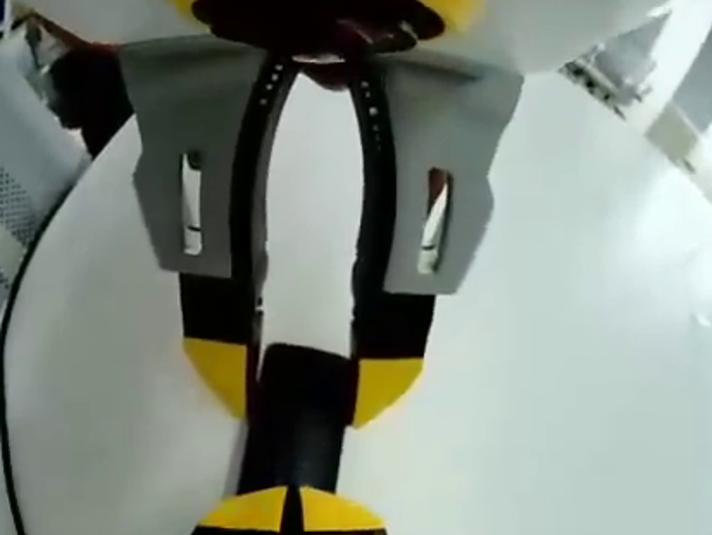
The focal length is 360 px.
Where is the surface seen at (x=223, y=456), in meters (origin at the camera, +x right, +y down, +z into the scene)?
(-0.054, 0.079, 0.130)

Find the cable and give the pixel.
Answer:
(4, 439)

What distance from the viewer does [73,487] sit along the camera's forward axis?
0.334ft

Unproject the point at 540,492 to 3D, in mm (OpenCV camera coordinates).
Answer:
(107, 115, 152)

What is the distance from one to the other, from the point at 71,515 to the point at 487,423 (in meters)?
0.205

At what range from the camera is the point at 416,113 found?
0.076 meters

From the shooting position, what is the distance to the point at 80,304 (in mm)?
144

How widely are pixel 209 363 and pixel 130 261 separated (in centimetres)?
9.6

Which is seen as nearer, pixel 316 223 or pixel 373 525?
pixel 373 525

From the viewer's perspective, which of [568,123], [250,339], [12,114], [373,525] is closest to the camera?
[373,525]

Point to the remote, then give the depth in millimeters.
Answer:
(299, 421), 129 millimeters

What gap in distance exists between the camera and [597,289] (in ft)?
0.777

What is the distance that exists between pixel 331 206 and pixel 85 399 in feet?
0.547

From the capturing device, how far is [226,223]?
0.286 feet

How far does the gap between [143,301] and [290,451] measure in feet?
0.331

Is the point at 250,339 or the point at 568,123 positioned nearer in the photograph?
the point at 250,339

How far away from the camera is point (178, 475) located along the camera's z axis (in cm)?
12.1

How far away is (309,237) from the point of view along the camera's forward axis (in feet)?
0.639

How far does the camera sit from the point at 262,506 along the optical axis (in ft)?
0.279
